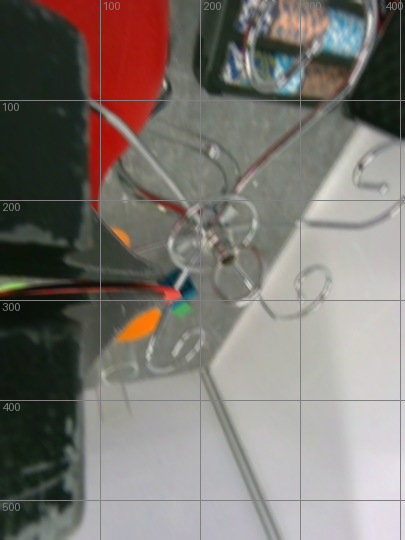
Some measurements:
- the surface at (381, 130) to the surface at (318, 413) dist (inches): 21.8
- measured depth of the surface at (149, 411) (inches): 38.6
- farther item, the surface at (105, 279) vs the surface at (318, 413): surface at (318, 413)
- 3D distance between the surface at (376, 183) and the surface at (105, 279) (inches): 25.8
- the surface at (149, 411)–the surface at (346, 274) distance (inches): 25.1
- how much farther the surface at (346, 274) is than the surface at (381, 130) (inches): 7.1
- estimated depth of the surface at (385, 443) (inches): 24.5
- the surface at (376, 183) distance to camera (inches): 25.1
